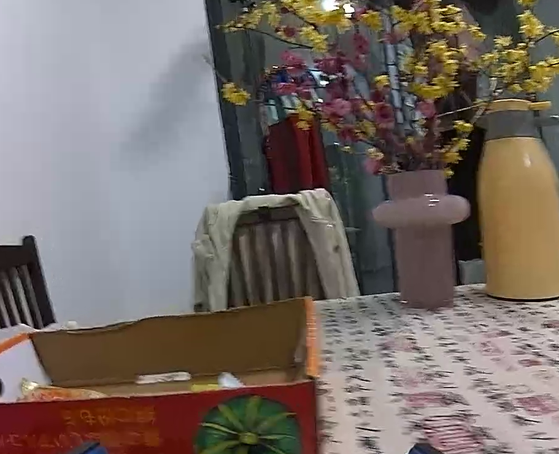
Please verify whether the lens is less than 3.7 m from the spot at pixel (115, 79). Yes
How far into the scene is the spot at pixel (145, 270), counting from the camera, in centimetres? 198.8 cm
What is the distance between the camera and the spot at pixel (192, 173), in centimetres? 209.5 cm
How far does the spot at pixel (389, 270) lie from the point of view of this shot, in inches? 88.5 in
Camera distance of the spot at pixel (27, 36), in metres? 1.432 m
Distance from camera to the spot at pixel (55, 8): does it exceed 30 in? Yes
